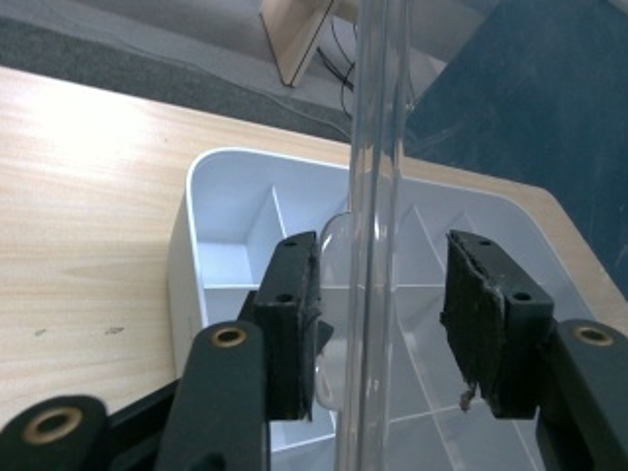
[request] Calculate the distance from the surface at x=203, y=244 to the surface at x=281, y=24. (in m) No need to be exact.
[reply] 1.62
[request] Can you estimate how far the surface at x=46, y=103 is from the surface at x=483, y=144 (m)? No need to be exact.
[reply] 0.30
[request] Estimate the distance between the camera and the surface at x=46, y=103. (in m) No need to be exact.
[reply] 0.31
[request] How far away does the surface at x=483, y=144 sit from the point where this was shot (m)? No need to be exact.
[reply] 0.16
